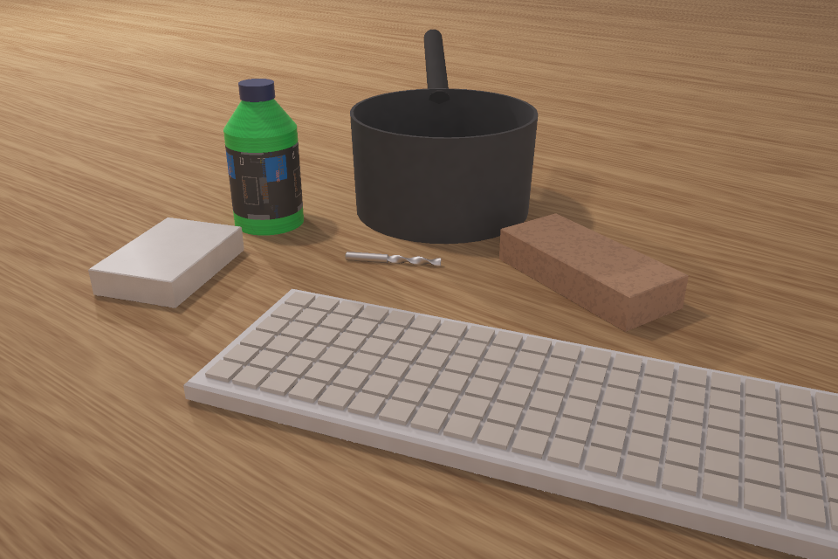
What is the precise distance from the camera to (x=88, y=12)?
1842mm

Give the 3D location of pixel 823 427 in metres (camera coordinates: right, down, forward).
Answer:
(0.219, 0.080, 0.416)

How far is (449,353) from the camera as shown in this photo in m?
0.484

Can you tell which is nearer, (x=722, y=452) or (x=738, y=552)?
(x=738, y=552)

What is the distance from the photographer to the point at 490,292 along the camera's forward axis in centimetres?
58.8

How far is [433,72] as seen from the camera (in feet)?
2.645

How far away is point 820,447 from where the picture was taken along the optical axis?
0.405 meters

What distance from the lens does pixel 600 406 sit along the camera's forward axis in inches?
17.21

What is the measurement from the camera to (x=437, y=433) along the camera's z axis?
41.5 cm

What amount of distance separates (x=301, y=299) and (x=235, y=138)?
0.183m

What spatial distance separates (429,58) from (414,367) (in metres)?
0.477

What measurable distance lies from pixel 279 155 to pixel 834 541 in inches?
19.27

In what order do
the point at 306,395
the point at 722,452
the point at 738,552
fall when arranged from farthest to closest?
the point at 306,395
the point at 722,452
the point at 738,552

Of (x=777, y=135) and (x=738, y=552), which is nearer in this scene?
(x=738, y=552)

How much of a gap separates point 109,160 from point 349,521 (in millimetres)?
635

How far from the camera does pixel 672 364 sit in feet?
1.541

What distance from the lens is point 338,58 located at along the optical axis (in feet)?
4.492

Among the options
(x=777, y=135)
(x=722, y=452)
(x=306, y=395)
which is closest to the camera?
(x=722, y=452)

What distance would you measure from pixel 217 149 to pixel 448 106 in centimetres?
29.5

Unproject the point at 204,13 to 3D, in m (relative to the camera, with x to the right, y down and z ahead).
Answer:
(-0.512, -0.635, 1.831)

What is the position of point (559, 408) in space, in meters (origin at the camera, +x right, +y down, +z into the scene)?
(0.080, 0.073, 0.435)

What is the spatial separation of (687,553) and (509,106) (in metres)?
0.486
